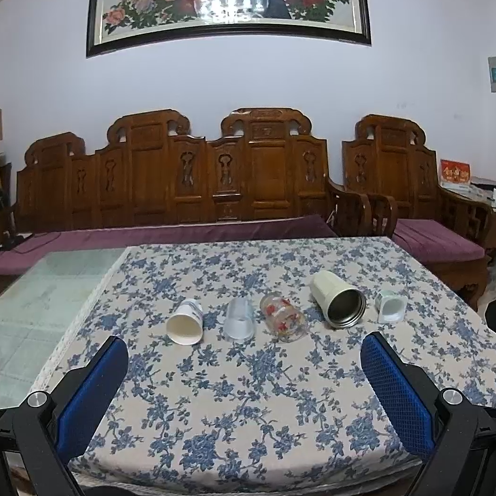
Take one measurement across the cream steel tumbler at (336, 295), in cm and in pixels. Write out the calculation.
Actual size: about 8.1 cm
Opposite edges: (323, 316), (346, 282)
Size in pixels = sqrt((346 - 323)^2 + (316 - 282)^2) = 41 px
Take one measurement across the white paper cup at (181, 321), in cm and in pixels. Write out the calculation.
Actual size: about 7.0 cm
Opposite edges: (166, 321), (203, 321)
Size in pixels = 203 - 166 = 37 px
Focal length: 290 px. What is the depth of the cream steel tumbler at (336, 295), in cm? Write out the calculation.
Distance = focal length * actual size / size in pixels = 290 * 8.1 / 41 = 57.3 cm
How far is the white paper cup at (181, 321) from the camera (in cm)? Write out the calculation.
Distance = focal length * actual size / size in pixels = 290 * 7.0 / 37 = 54.9 cm
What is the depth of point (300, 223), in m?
1.516
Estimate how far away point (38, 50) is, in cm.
126.3
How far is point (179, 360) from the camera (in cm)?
49.6
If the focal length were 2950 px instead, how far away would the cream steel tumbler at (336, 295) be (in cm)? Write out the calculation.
Distance = focal length * actual size / size in pixels = 2950 * 8.1 / 41 = 582.8 cm
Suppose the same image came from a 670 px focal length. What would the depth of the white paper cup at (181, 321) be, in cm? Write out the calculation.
Distance = focal length * actual size / size in pixels = 670 * 7.0 / 37 = 126.8 cm
